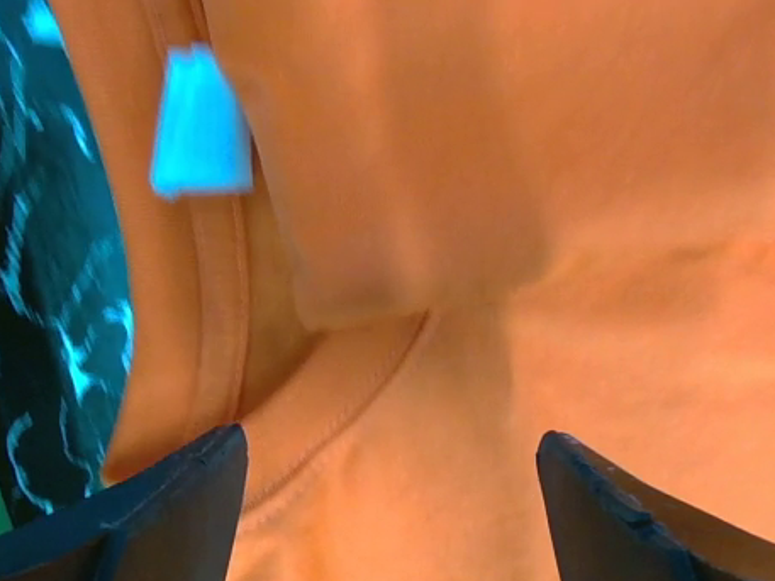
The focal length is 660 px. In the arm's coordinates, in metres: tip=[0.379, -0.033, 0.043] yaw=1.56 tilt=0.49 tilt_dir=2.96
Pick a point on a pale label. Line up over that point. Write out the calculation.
Pale label: pixel (200, 122)
Spot straight below the gripper: (384, 403)
Offset right in the image ≈ -0.038 m
Offset up in the image ≈ 0.070 m
Image right, in the arm's axes = (cos(yaw), sin(yaw)) = (cos(1.56), sin(1.56)) = (0.011, 1.000)
Image up, in the arm's axes = (-sin(yaw), cos(yaw)) = (-1.000, 0.011)
Move = offset right · image right + offset up · image up = -0.038 · (0.011, 1.000) + 0.070 · (-1.000, 0.011) = (-0.070, -0.037) m
New position = tip + move = (0.379, -0.033) + (-0.070, -0.037) = (0.309, -0.070) m
Distance to move = √((-0.070)² + (-0.037)²) = 0.079 m
Lined up before moving (within 0.02 m)? 0.079 ≥ 0.02, so no
